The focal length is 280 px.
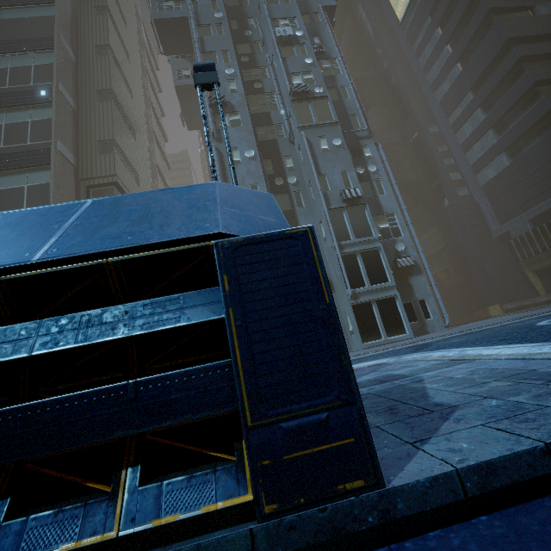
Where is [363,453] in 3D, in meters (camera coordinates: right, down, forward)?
(0.36, 0.72, 1.12)

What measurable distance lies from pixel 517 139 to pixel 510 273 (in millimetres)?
12666

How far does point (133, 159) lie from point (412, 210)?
107 feet

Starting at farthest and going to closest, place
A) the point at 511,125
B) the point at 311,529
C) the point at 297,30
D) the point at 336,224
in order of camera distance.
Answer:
the point at 511,125 > the point at 297,30 > the point at 336,224 > the point at 311,529

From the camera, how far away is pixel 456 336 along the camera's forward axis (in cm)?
956

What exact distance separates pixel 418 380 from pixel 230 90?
2265cm

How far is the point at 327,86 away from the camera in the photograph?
73.1ft

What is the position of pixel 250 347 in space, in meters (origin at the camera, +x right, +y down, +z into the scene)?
(-0.11, 0.32, 1.22)

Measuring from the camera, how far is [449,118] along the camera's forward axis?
3231 centimetres

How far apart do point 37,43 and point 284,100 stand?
2226 cm

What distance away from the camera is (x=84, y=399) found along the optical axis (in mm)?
1132

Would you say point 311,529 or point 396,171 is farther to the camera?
point 396,171

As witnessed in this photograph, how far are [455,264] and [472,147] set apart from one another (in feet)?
42.3

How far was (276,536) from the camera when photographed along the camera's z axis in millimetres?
1014

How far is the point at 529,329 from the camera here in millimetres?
6285

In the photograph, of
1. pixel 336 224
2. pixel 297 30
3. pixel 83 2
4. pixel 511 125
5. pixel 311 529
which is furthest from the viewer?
pixel 83 2

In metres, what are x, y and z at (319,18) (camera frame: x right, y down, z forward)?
(4.00, -23.16, 24.83)

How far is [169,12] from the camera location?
78.5 feet

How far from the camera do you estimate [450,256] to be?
31.2 meters

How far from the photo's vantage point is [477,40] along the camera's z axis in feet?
91.7

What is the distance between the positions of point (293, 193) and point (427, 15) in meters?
33.1

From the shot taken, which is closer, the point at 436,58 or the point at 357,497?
the point at 357,497

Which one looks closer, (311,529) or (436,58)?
(311,529)
